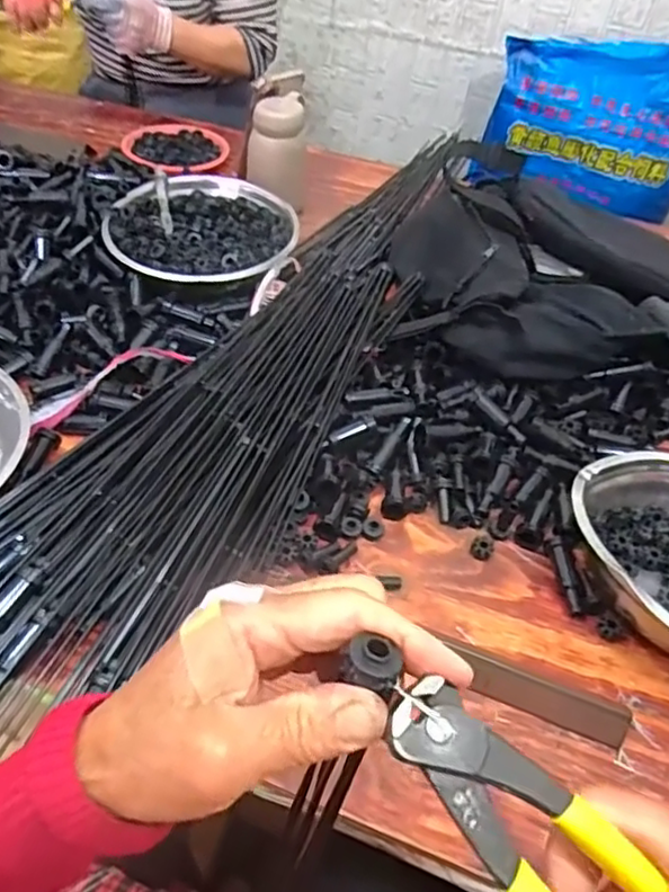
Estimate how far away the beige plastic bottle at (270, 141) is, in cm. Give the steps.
Endpoints: (299, 69), (292, 208)
Physical size ≈ 19.0 cm
Size in the image = √((299 - 292)² + (208 - 69)²) = 139 px
Focal length ≈ 690 px
Distance = focal length × physical size / size in the image = 690 × 19.0 / 139 = 94.3 cm
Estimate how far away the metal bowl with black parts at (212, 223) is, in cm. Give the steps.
Endpoints: (100, 229), (299, 229)
Physical size ≈ 23.7 cm
Size in the image = 299 - 100 = 199 px
Distance = focal length × physical size / size in the image = 690 × 23.7 / 199 = 82.2 cm
